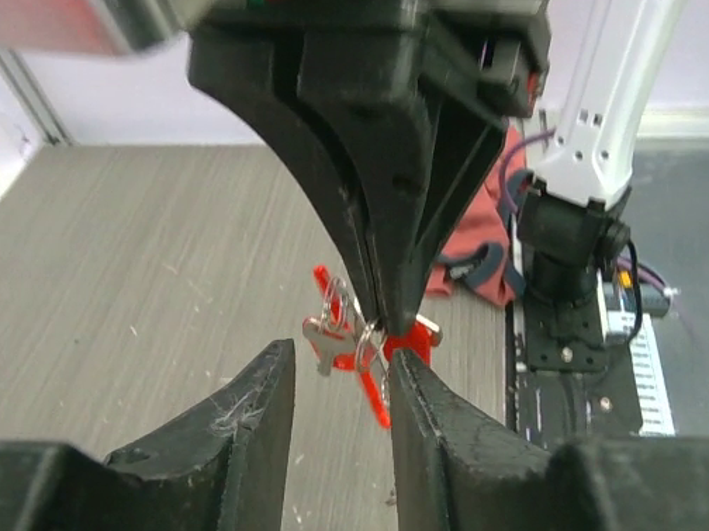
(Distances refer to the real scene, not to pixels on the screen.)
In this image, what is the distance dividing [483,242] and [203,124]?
0.49 m

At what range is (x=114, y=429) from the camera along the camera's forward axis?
518mm

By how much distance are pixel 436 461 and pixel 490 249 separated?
1.657ft

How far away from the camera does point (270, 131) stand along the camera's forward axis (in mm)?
128

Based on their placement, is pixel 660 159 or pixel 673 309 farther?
pixel 660 159

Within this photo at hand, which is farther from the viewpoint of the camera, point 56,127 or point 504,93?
point 56,127

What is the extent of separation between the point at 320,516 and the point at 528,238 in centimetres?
29.4

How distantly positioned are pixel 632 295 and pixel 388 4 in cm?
53.7

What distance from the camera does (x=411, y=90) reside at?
99 millimetres

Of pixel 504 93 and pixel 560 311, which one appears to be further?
pixel 560 311

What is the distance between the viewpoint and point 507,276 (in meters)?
0.55

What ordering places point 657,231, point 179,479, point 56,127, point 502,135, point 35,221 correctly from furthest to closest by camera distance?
point 56,127
point 35,221
point 657,231
point 502,135
point 179,479

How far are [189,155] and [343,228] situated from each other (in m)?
0.70

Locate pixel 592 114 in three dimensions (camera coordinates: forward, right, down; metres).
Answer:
(0.404, 0.173, -0.110)

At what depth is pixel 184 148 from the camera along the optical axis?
81.3cm

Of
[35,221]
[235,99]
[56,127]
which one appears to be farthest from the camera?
[56,127]

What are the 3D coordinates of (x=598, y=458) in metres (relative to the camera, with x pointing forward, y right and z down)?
(0.034, 0.015, 0.012)

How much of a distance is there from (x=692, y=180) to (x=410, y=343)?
1.965 feet

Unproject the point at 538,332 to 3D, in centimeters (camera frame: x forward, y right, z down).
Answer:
(52.9, 17.7, 6.5)

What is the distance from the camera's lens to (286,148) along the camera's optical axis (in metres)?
0.13

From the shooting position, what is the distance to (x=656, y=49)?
373 millimetres

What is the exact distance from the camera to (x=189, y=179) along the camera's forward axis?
763 mm

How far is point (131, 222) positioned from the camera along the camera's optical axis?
2.348 feet
